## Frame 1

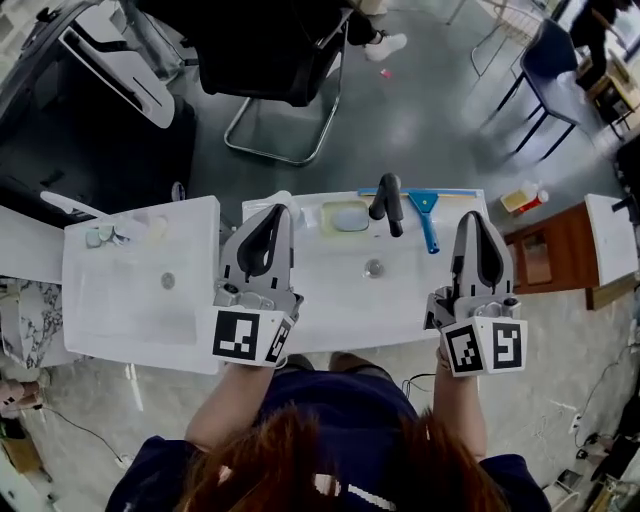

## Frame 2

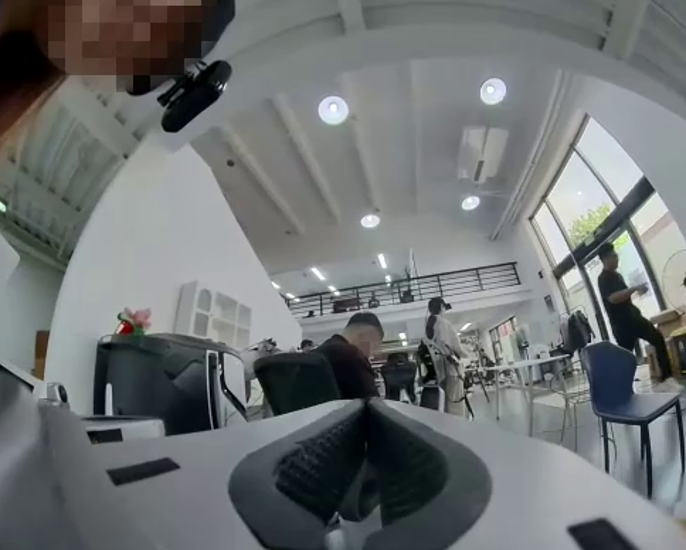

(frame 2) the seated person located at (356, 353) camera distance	2.8 ft
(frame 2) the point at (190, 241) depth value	8.2 ft
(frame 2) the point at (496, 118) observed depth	12.0 ft
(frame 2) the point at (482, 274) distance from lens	19.4 ft
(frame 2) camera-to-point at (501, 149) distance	13.6 ft
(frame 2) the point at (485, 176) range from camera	16.0 ft
